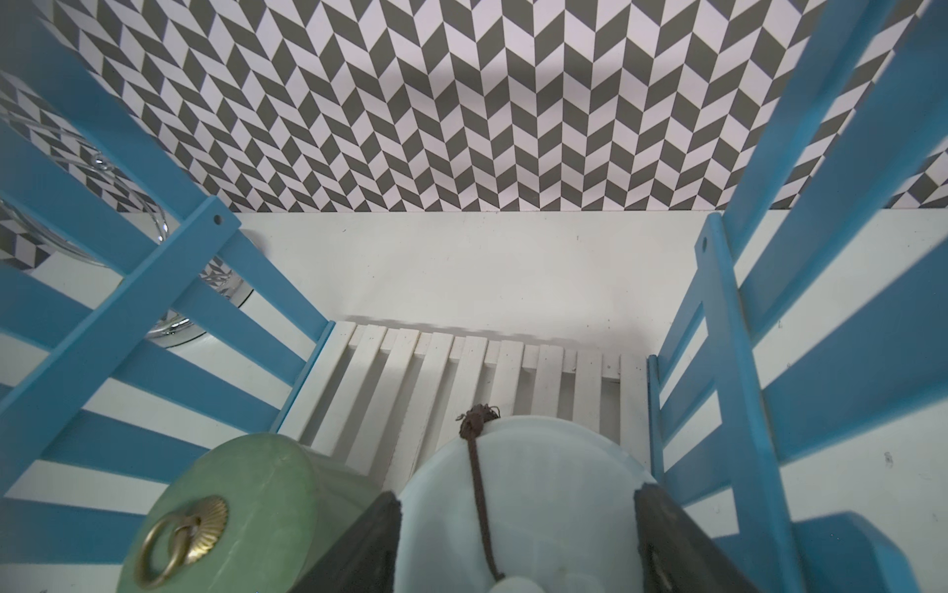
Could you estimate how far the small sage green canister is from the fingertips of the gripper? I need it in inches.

about 5.0 inches

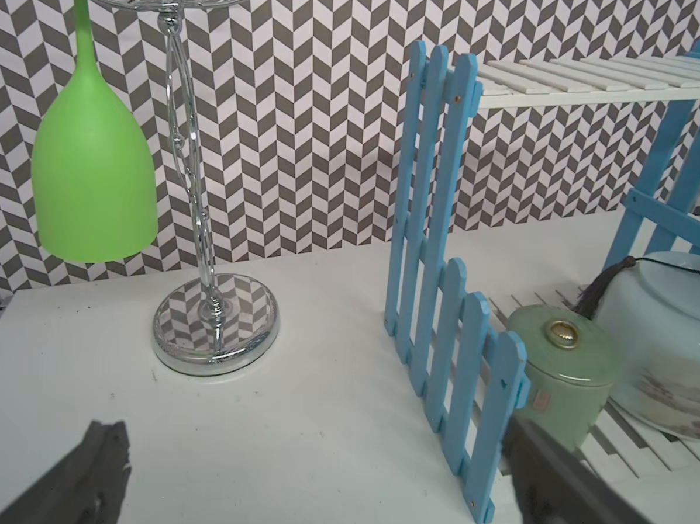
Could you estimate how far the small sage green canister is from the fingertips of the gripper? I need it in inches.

about 12.1 inches

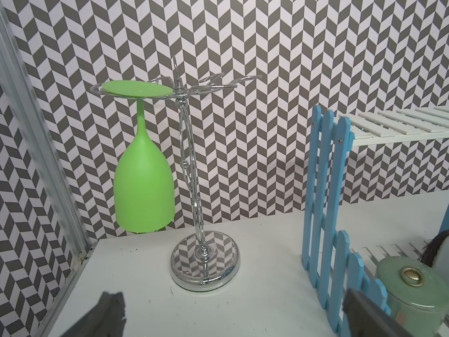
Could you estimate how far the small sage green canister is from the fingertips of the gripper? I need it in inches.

about 13.1 inches

